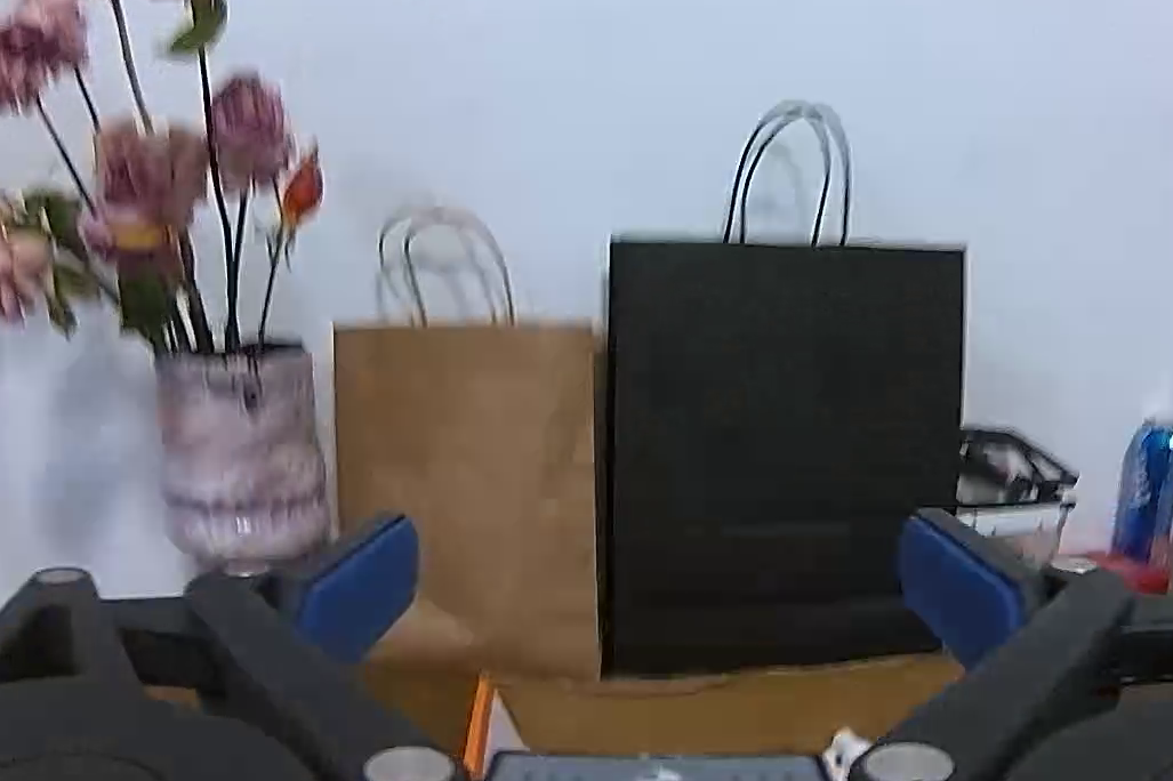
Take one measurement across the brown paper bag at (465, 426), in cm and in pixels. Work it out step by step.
Physical size ≈ 35.1 cm
Edge pixels: (463, 214), (468, 668)
Size in the image = sqrt((468 - 463)^2 + (668 - 214)^2) = 454 px
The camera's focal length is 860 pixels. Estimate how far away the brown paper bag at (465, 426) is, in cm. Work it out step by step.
Depth = focal length * physical size / size in the image = 860 * 35.1 / 454 = 66.5 cm
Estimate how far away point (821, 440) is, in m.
0.58
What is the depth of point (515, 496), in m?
0.60
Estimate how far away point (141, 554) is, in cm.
65.1
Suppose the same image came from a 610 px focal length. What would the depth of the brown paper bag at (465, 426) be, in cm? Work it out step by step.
Depth = focal length * physical size / size in the image = 610 * 35.1 / 454 = 47.2 cm
